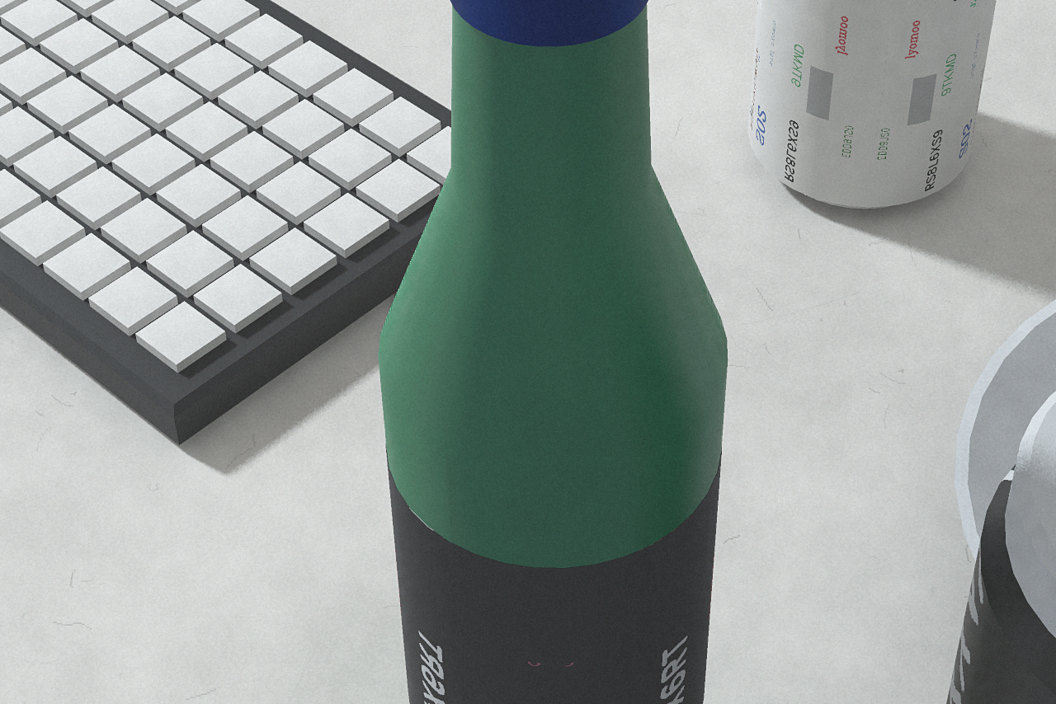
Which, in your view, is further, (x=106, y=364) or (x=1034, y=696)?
(x=106, y=364)

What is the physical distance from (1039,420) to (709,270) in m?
0.24

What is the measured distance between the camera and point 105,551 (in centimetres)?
52.4

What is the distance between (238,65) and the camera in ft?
2.06

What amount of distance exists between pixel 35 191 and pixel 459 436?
269 millimetres

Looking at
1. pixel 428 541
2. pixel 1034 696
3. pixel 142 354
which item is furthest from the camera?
pixel 142 354

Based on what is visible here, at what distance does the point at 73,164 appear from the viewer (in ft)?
1.96

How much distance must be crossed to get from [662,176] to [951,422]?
117 millimetres

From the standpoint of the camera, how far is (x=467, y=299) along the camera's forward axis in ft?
1.14

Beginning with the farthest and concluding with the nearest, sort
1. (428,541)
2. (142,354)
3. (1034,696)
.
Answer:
(142,354)
(428,541)
(1034,696)

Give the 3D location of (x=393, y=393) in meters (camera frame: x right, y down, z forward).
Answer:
(-0.022, 0.007, 0.366)

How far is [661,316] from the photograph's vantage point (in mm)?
351

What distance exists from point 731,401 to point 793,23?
10.0 centimetres

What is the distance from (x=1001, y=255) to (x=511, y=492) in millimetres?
271

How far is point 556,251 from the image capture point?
33.7 cm

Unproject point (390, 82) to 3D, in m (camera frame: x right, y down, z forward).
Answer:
(-0.039, -0.077, 0.625)

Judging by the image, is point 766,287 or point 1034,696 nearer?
point 1034,696

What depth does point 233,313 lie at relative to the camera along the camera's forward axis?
1.823 ft

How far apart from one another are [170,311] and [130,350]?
1.5 centimetres

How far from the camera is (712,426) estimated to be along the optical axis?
37.0 centimetres

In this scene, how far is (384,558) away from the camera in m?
0.52

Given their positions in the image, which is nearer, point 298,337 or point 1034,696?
point 1034,696

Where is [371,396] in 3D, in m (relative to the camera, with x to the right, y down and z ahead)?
(-0.040, 0.011, 0.558)
